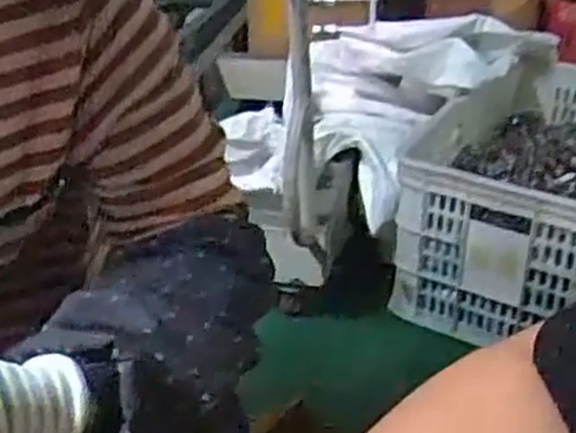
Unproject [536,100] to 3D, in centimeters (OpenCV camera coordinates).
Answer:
(40.8, -18.8, 144.4)

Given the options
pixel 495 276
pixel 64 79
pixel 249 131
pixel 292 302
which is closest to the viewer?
pixel 64 79

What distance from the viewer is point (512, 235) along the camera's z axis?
3.910ft

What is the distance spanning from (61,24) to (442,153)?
0.94m

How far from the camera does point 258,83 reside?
182.9 cm

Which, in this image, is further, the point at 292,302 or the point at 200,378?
the point at 292,302

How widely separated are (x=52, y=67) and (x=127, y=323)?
0.17 metres

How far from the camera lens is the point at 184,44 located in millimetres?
1907

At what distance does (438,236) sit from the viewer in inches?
48.50

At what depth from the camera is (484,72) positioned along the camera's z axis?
1375 mm

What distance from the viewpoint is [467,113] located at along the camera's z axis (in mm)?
1370

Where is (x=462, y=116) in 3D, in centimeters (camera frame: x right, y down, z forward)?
(27.3, -15.6, 136.9)

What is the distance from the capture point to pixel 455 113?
134.7 cm

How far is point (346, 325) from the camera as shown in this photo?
1.35 meters

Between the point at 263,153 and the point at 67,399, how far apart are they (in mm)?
884

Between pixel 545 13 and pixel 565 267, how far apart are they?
39.79 inches

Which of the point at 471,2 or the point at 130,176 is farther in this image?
the point at 471,2

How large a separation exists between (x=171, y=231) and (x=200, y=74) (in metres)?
1.21

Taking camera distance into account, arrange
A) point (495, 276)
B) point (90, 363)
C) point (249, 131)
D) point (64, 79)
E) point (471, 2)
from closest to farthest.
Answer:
1. point (90, 363)
2. point (64, 79)
3. point (495, 276)
4. point (249, 131)
5. point (471, 2)

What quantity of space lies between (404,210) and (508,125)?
30.4 centimetres

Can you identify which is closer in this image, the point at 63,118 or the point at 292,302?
the point at 63,118

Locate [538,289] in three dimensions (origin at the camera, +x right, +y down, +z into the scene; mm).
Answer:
(342, 100, 1177)

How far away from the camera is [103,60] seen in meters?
0.56
